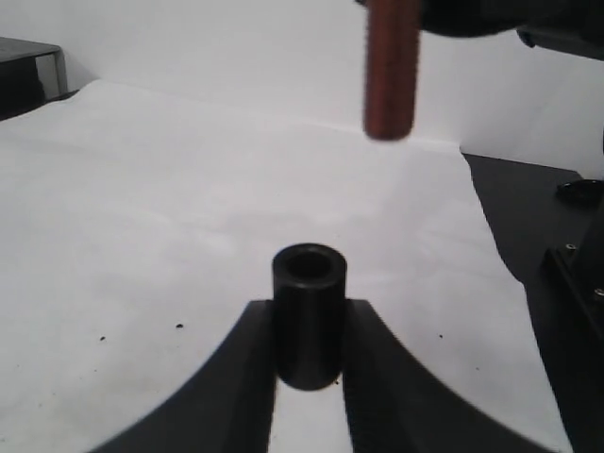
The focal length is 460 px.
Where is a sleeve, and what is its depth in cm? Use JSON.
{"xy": [309, 302], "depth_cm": 10.4}
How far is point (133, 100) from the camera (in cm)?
67.7
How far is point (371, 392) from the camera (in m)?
0.079
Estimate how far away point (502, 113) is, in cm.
63.6
